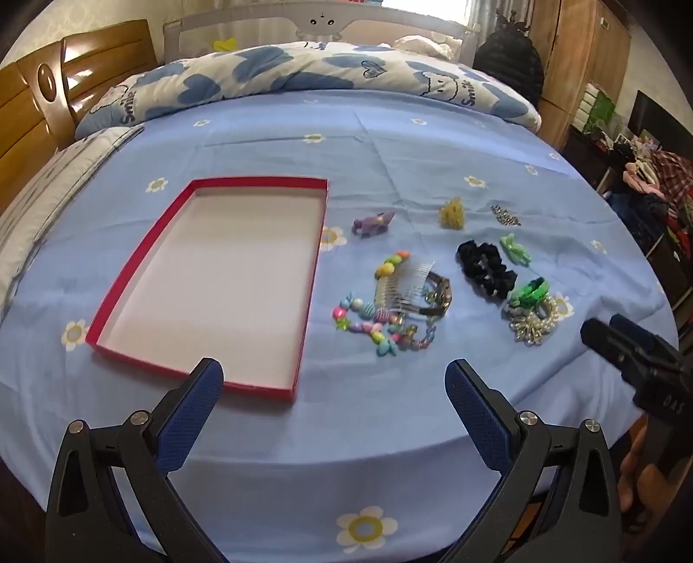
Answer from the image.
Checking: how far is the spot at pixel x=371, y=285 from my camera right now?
266 mm
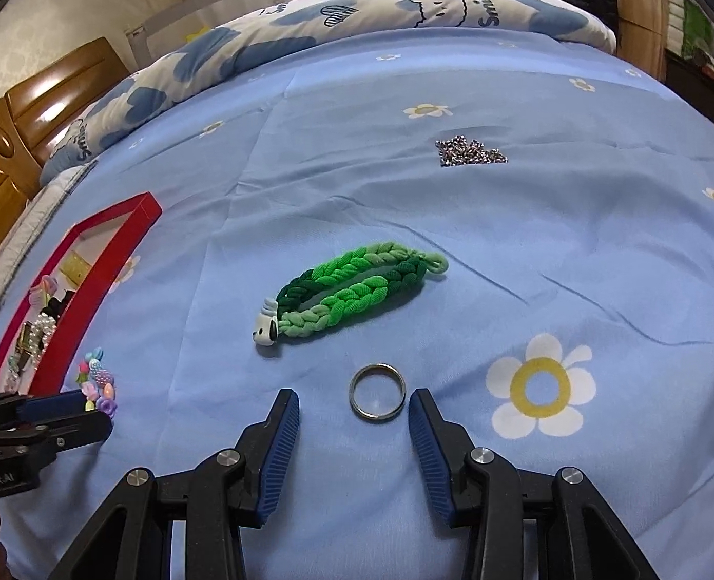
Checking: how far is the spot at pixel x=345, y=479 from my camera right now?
100 mm
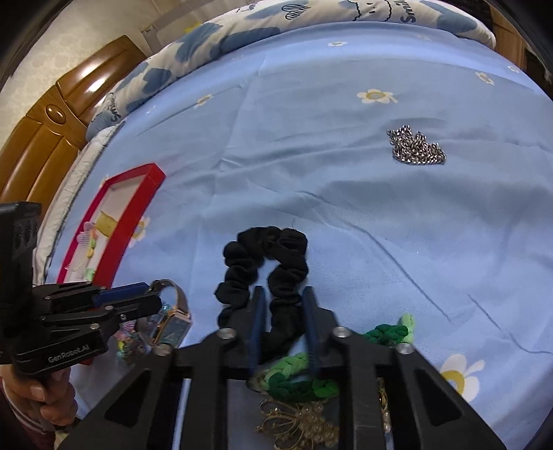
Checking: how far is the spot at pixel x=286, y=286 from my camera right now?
116 mm
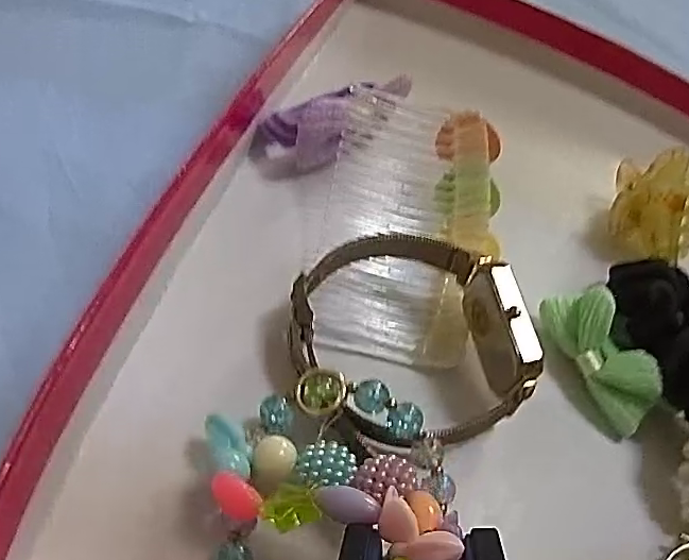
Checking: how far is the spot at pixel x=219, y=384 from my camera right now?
158 mm
